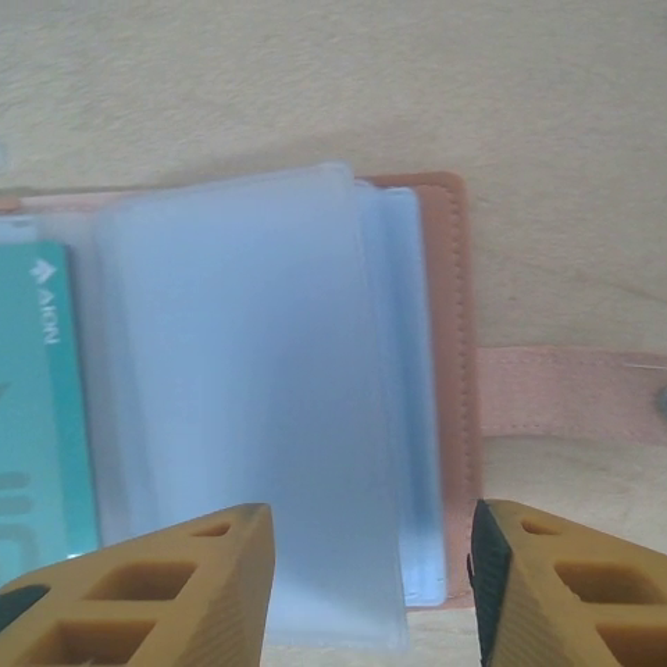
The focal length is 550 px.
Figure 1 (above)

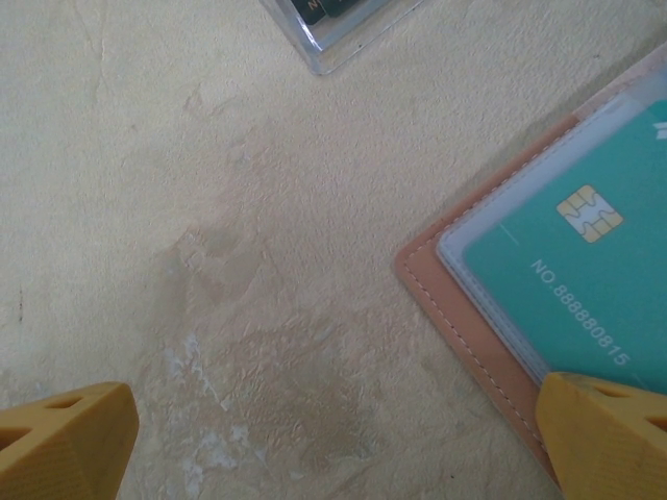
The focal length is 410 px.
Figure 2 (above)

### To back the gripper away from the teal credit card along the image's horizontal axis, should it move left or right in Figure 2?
Left

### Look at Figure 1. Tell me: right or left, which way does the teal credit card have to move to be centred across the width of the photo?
Right

